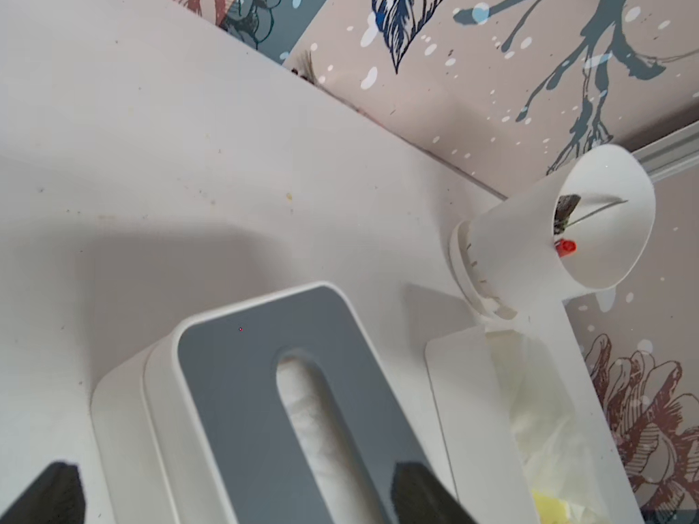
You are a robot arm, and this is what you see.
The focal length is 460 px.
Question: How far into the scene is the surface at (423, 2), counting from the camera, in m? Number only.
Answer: 0.515

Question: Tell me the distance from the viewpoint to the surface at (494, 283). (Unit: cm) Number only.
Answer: 55.1

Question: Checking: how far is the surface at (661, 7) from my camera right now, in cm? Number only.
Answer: 60.9

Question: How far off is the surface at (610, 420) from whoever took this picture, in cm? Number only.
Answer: 80.9

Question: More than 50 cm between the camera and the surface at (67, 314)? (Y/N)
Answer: N

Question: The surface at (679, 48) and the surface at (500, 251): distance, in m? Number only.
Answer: 0.378

